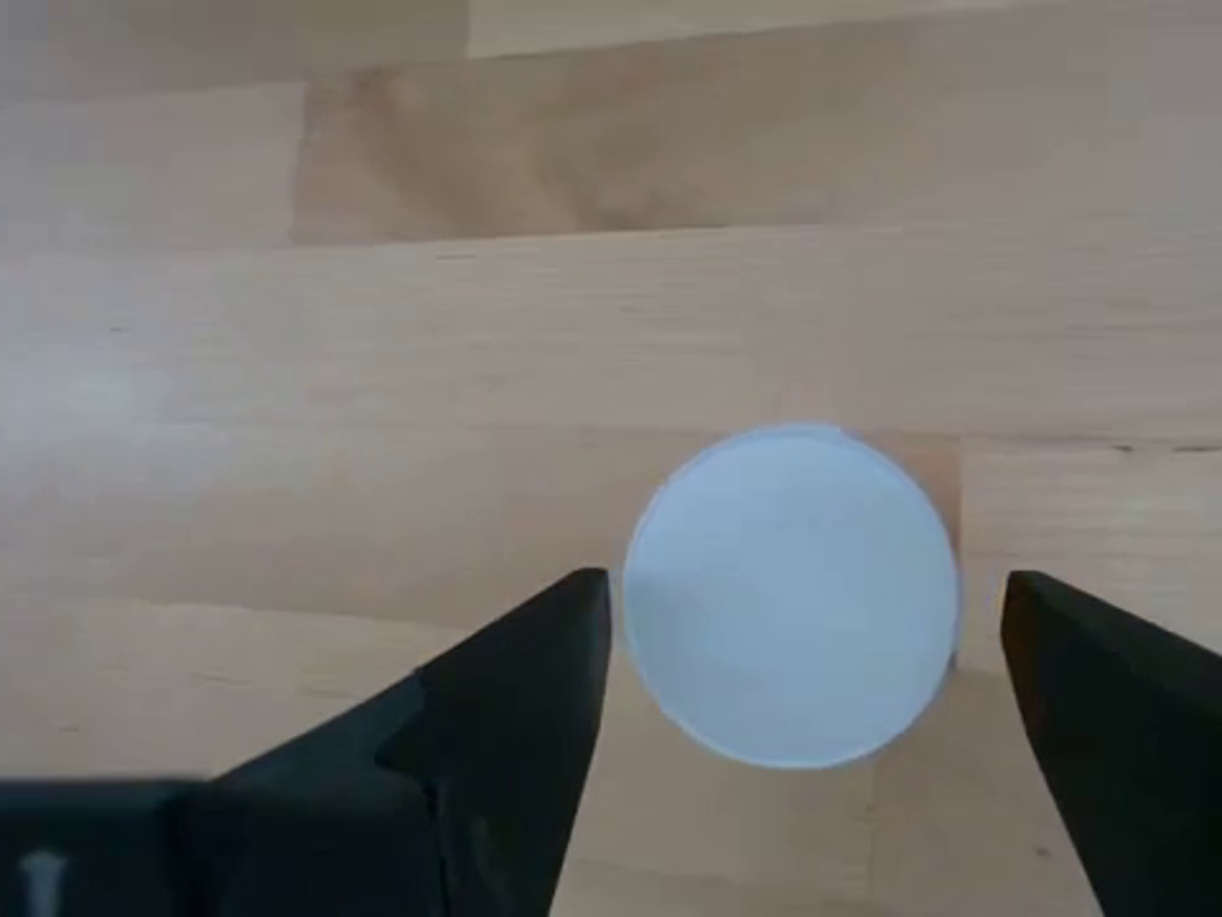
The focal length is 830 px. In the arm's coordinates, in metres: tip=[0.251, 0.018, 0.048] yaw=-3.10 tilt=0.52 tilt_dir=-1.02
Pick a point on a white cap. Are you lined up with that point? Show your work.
White cap: at (793, 594)
Going straight down, the gripper lands at: (816, 594)
Gap right in the picture ≈ -0.002 m
Gap up in the picture ≈ 0.000 m
Picture right, in the arm's axes = (cos(yaw), sin(yaw)) = (cos(-3.10), sin(-3.10)) = (-0.999, -0.042)
Picture up, in the arm's axes = (-sin(yaw), cos(yaw)) = (0.042, -0.999)
Move = gap right × picture right + gap up × picture up = -0.002 × (-0.999, -0.042) + 0.000 × (0.042, -0.999) = (0.002, 0.000) m
New position = tip + move = (0.251, 0.018) + (0.002, 0.000) = (0.253, 0.018) m
Length of the move = √(0.002² + 0.000²) = 0.002 m
Lined up (within 0.02 m)? 0.002 < 0.02, so yes
